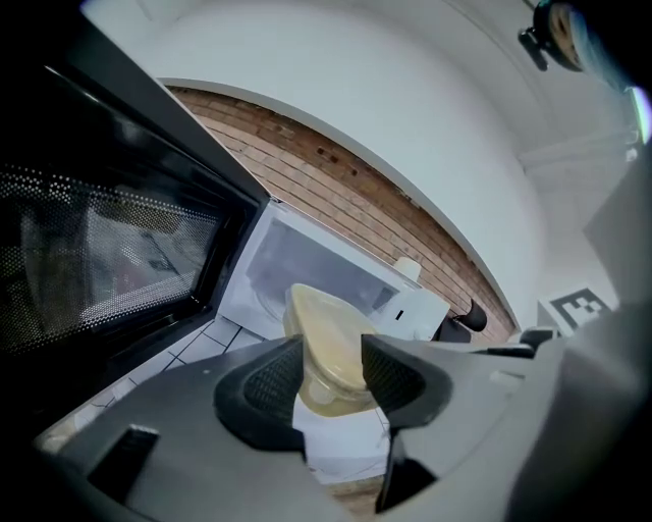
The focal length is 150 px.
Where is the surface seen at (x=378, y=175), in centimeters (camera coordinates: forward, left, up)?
(69.5, -25.5, 42.7)

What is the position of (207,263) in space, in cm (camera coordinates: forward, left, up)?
(17.8, 16.3, -0.4)

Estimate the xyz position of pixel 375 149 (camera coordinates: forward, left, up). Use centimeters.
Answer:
(54.2, -19.8, 46.3)

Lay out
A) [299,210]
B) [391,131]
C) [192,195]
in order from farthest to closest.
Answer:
[391,131] > [299,210] > [192,195]

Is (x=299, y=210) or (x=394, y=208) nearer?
(x=299, y=210)

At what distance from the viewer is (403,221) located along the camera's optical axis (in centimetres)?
74.8

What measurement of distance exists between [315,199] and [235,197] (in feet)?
1.864

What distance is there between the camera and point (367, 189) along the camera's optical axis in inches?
27.50

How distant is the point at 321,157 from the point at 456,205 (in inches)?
28.57

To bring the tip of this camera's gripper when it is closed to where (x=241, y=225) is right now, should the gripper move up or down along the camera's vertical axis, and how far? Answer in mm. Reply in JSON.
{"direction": "up", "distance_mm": 101}

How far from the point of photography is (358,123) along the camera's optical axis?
20.19 inches

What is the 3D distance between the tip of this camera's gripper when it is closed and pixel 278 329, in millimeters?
201

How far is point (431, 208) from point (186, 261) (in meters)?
0.895

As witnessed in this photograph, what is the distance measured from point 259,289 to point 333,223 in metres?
0.468

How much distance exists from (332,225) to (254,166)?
46.8 cm

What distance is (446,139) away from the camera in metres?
0.566

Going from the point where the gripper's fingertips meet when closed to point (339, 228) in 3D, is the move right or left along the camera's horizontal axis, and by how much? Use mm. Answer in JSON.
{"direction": "right", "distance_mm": 49}

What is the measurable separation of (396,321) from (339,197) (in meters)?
0.585

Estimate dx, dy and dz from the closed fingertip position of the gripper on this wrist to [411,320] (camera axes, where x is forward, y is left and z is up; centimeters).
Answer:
(16.4, -15.8, -6.6)

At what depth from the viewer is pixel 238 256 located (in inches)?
8.67

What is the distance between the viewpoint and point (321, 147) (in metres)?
0.640

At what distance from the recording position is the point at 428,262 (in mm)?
806

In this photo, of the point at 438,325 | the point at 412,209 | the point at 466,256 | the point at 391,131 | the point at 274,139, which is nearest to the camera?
the point at 438,325

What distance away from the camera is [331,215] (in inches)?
27.34

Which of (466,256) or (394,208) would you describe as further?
(466,256)

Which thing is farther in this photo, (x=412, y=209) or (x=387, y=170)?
(x=412, y=209)

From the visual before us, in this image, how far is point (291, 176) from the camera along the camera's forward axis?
645mm
